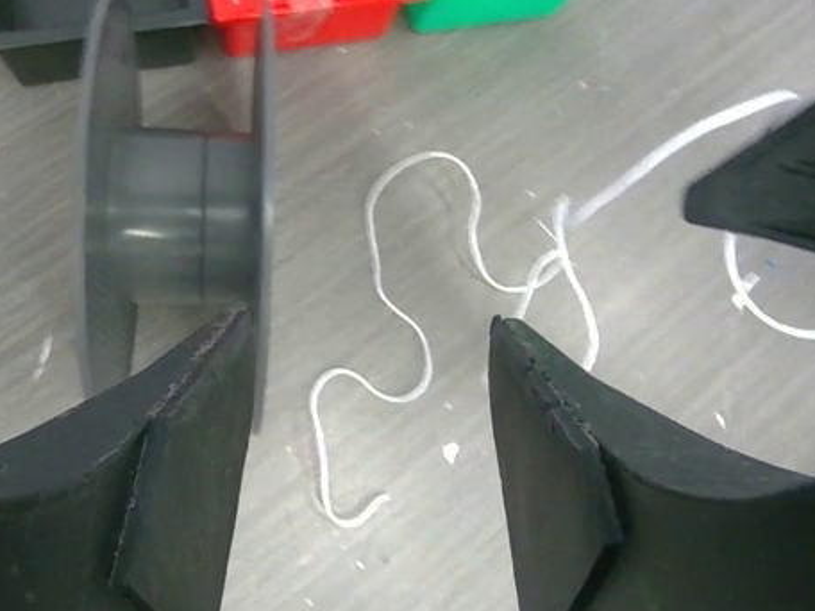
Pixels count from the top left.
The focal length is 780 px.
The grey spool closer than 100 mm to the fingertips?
no
